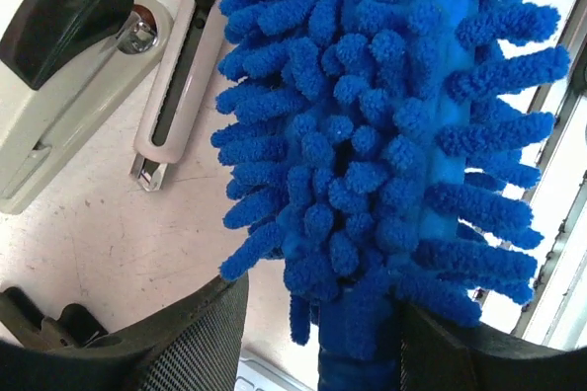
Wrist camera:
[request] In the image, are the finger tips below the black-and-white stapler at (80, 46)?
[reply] yes
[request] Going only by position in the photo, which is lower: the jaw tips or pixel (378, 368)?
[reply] pixel (378, 368)
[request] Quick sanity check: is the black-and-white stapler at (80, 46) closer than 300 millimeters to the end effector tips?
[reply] yes
